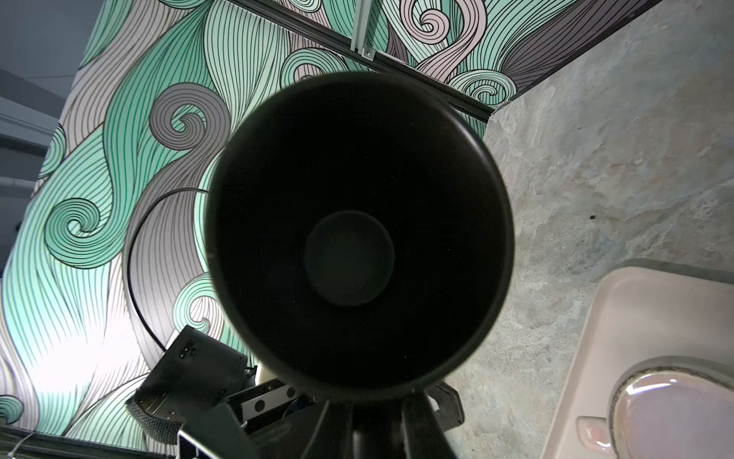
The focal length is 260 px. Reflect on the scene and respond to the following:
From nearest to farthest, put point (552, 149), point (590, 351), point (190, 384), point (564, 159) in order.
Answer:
point (190, 384) < point (590, 351) < point (564, 159) < point (552, 149)

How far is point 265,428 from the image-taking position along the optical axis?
0.511 ft

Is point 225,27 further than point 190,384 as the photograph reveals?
Yes

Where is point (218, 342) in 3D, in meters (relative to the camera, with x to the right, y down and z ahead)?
(-0.130, 0.090, 0.215)

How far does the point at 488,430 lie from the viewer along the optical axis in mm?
369

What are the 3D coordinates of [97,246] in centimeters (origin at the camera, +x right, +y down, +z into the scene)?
(-60.9, 4.0, 56.6)

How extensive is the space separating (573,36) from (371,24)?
1.295 feet

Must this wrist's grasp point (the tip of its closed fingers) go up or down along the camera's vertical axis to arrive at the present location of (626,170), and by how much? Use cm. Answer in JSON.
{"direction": "up", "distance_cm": 11.4}

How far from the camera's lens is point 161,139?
0.585m

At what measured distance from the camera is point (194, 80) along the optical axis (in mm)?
595

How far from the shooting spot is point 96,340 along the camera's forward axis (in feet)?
1.870

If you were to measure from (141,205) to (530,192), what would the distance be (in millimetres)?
806

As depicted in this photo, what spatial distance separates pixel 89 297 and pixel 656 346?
94.0 centimetres

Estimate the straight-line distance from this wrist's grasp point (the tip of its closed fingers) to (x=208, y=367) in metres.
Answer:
0.172

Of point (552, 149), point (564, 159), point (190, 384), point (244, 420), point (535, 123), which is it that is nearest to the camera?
point (244, 420)

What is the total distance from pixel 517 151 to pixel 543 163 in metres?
0.090

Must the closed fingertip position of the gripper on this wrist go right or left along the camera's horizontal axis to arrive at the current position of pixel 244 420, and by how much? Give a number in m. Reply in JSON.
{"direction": "left", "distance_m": 0.080}

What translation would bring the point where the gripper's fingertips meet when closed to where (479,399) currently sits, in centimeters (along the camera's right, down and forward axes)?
(16.4, 19.9, 30.6)

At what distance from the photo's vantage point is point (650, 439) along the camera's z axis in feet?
0.459

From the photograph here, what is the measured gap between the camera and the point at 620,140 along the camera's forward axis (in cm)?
32.7

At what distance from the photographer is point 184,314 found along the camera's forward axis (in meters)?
0.601

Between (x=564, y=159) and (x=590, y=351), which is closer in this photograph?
(x=590, y=351)

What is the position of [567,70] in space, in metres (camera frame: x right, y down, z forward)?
(0.348, -0.263, 0.463)

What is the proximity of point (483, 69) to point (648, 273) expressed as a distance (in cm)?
49.9

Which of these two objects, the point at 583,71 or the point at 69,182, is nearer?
the point at 583,71

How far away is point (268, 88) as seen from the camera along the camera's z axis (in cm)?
62.6

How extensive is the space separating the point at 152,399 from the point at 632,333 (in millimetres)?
412
